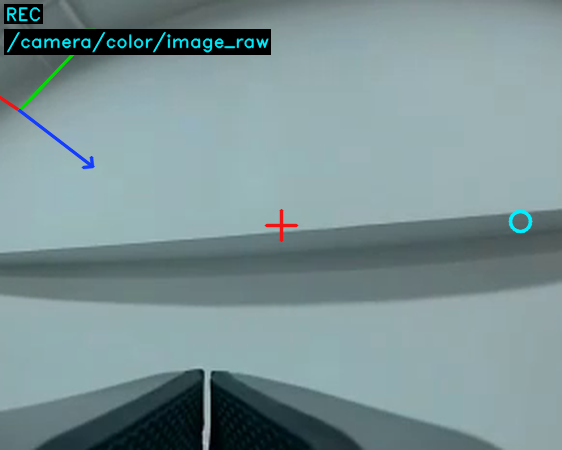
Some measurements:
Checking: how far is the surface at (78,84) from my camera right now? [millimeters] 1392
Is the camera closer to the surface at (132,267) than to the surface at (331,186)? no
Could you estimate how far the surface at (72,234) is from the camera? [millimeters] 863
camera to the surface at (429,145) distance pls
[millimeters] 837
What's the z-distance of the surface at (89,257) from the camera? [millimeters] 914
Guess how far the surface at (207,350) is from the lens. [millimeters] 794
